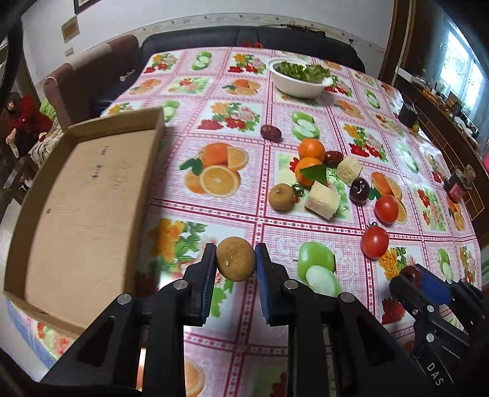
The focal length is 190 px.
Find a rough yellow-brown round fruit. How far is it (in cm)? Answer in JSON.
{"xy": [235, 254], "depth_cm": 10.8}
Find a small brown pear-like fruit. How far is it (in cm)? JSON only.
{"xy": [281, 196], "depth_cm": 18.0}
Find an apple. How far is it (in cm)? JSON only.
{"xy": [313, 253], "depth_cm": 16.8}
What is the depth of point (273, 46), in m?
1.04
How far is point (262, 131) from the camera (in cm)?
25.5
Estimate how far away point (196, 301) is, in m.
0.07
